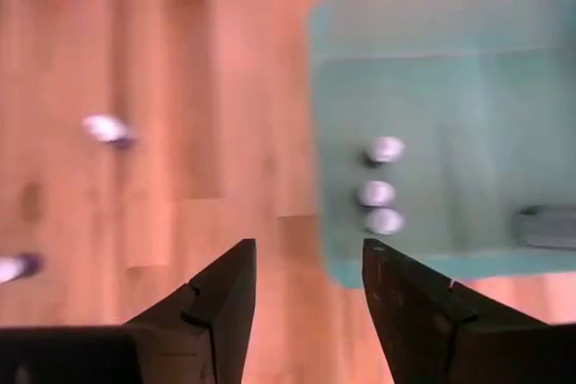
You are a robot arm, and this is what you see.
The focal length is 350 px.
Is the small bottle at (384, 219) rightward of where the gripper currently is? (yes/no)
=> Yes
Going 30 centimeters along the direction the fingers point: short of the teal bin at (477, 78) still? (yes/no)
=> No
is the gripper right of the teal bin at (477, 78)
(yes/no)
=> No
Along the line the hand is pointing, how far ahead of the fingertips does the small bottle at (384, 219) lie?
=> Approx. 134 millimeters
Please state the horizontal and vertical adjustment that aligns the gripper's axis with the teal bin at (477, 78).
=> Right 156 millimeters, up 45 millimeters
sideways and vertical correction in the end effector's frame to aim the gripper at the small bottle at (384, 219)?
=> Right 66 millimeters, down 50 millimeters
